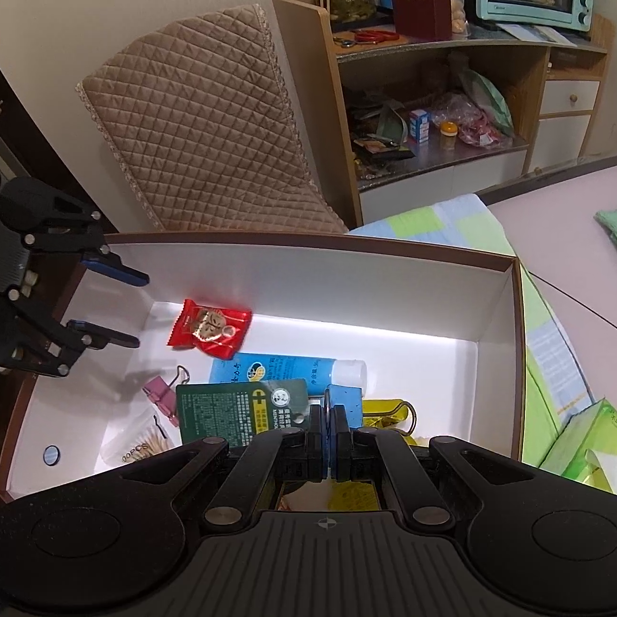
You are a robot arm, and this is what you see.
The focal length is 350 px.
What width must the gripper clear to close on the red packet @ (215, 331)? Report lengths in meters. 0.043 m.
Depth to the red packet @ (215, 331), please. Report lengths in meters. 0.315 m.
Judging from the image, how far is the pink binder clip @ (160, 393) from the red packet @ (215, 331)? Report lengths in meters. 0.077 m.
